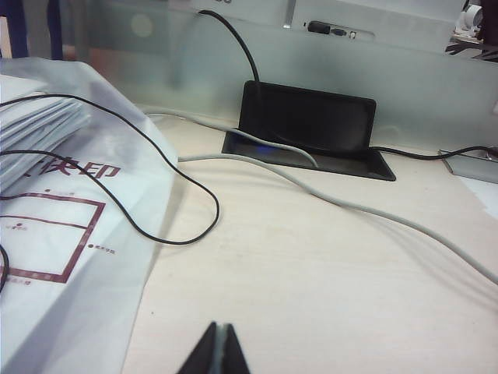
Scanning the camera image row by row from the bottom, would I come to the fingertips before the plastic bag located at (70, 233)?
Yes.

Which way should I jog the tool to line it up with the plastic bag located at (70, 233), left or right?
Left, that's it.

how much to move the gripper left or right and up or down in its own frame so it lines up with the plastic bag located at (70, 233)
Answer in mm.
Go 144 mm to the left and 95 mm down.

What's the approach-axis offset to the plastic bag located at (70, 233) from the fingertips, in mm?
171 mm more.

